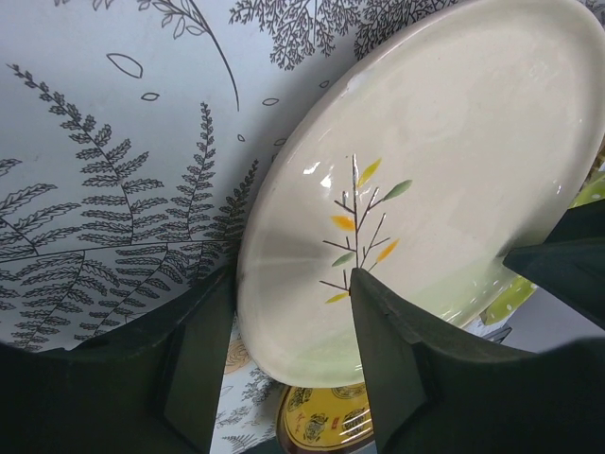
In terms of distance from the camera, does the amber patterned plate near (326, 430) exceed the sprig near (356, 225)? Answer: Yes.
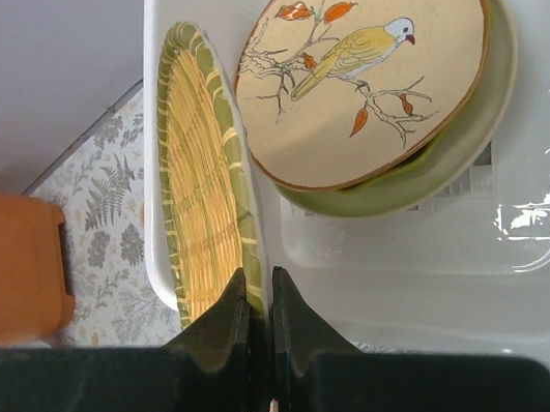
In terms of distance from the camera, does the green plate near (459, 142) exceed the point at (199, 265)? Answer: Yes.
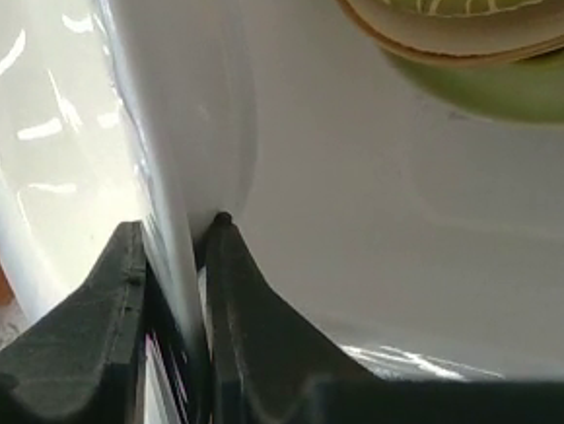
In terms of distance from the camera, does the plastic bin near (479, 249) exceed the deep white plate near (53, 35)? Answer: Yes.
